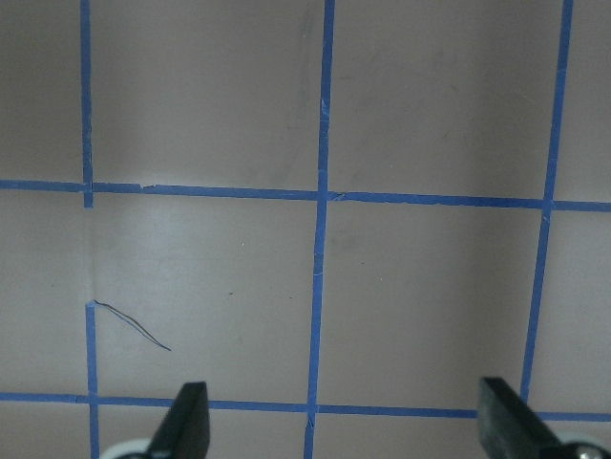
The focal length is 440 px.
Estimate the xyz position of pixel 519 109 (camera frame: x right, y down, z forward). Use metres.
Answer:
(0.217, -0.123, 0.453)

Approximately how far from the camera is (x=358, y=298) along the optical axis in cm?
48.2

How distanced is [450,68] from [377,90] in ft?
0.248

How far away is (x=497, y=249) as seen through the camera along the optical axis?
18.67 inches

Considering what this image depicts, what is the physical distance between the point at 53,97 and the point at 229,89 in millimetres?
179

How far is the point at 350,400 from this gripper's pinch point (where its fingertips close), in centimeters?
36.6

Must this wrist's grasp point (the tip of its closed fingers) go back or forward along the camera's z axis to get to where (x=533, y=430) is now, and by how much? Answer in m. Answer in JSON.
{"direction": "back", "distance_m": 0.048}

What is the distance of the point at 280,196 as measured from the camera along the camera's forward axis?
466mm

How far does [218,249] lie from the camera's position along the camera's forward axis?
1.554 feet

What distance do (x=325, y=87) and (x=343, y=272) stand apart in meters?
0.192

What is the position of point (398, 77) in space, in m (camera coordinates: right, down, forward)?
(0.092, -0.153, 0.448)

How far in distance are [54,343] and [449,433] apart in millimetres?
453

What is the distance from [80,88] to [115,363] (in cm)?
29.5

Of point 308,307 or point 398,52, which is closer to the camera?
point 398,52

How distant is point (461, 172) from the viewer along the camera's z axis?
462 mm

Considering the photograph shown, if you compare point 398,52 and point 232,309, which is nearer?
point 398,52

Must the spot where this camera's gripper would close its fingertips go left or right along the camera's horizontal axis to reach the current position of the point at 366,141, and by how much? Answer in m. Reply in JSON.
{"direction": "right", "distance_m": 0.049}

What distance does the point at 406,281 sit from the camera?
1.572ft

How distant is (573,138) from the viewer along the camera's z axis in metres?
0.457

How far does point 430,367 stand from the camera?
494mm

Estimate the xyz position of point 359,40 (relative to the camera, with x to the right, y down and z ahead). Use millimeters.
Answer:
(52, -188, 443)

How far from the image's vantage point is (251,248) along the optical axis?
1.553 feet

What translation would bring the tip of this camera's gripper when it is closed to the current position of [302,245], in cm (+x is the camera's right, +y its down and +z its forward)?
(-1.7, -4.1, 31.3)

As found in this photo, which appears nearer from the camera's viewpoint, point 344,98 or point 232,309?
point 344,98

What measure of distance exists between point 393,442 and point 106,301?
1.173 feet
